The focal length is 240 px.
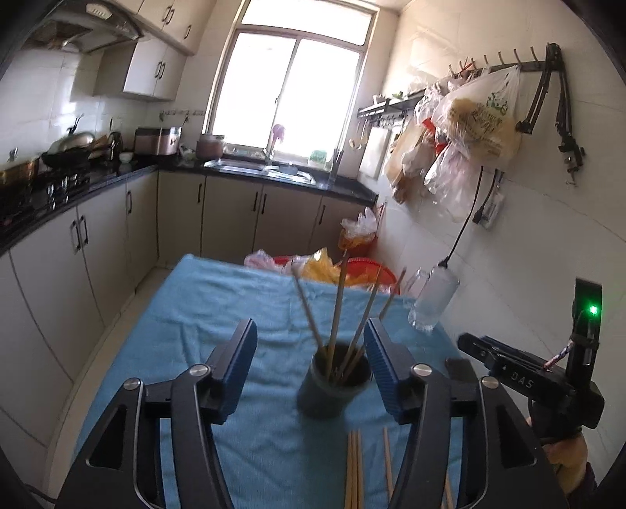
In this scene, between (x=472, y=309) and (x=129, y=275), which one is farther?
(x=129, y=275)

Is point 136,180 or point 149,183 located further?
point 149,183

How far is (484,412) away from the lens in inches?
2.05

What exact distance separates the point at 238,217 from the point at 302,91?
1.203 meters

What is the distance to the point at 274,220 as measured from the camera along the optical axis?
148.9cm

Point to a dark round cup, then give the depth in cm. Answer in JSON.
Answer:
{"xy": [333, 386], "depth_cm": 25.1}

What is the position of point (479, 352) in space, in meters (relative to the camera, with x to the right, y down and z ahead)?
(0.159, 0.086, 0.173)

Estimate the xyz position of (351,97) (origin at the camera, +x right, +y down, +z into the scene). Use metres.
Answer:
(0.331, -1.341, 1.624)

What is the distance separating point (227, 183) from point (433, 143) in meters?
1.139

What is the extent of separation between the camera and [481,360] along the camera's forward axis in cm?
17.1

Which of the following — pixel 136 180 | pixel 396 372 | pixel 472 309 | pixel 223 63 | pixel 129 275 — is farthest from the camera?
pixel 223 63

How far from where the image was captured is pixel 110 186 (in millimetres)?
802

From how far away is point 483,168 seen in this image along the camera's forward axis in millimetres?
584

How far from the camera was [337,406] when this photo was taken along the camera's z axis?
0.272 metres

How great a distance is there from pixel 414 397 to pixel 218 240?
63.28 inches

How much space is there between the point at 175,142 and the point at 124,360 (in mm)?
1514

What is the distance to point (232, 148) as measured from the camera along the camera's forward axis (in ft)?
5.929

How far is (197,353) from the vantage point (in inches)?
13.34
